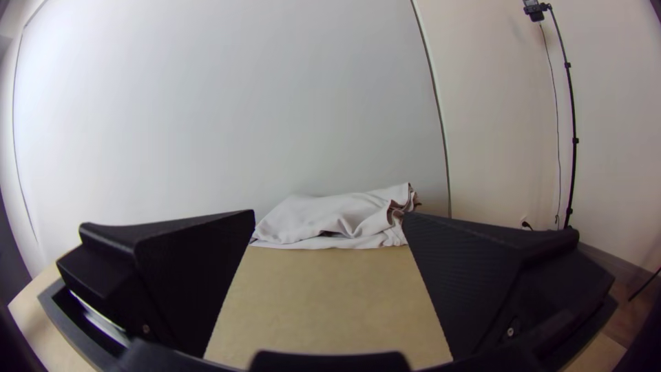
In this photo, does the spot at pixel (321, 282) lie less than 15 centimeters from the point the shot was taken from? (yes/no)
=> no
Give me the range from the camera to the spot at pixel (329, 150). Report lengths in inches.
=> approx. 24 inches
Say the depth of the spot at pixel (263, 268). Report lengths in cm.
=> approx. 34 centimeters
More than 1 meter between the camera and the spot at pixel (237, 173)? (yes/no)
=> no
